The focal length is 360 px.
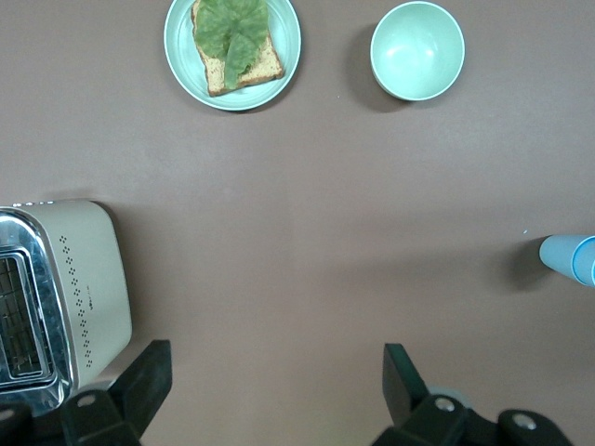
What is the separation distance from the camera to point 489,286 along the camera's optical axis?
0.608 meters

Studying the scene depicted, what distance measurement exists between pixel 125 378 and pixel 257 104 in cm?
48.4

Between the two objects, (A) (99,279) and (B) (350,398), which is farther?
(B) (350,398)

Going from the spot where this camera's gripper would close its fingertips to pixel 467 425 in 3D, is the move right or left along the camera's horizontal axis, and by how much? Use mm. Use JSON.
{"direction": "right", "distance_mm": 56}

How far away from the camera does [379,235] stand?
0.590m

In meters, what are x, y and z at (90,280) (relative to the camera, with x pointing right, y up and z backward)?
(-0.275, -0.070, -0.468)

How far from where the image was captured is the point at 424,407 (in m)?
0.104

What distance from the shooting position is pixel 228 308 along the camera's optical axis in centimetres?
59.6

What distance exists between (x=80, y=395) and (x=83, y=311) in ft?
1.310

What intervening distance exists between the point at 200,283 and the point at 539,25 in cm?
67.6

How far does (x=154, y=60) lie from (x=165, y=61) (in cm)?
1.5

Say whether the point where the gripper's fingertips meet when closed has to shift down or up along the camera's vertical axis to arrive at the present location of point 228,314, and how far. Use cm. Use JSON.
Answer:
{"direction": "down", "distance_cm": 8.3}

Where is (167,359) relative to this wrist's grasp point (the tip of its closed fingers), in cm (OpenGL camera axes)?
(-4.4, 0.8, 1.7)

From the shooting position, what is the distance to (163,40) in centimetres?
54.2

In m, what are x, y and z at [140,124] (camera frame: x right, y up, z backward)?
(-0.247, 0.160, -0.555)

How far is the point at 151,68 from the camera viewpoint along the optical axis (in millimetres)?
545

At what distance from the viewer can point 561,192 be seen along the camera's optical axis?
59.3 cm

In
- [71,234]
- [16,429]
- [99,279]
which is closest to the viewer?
[16,429]

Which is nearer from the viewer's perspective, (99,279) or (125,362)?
(99,279)

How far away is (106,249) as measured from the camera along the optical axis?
1.718 feet

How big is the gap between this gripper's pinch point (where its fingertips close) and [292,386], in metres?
0.500

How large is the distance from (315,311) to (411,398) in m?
0.496

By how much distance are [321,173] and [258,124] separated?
12.3 centimetres

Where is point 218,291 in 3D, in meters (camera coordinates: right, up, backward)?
(-0.134, -0.106, -0.592)

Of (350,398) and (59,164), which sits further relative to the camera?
(350,398)

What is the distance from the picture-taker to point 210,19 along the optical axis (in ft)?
1.697

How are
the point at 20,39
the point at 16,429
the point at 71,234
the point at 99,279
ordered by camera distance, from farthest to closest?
the point at 20,39
the point at 99,279
the point at 71,234
the point at 16,429
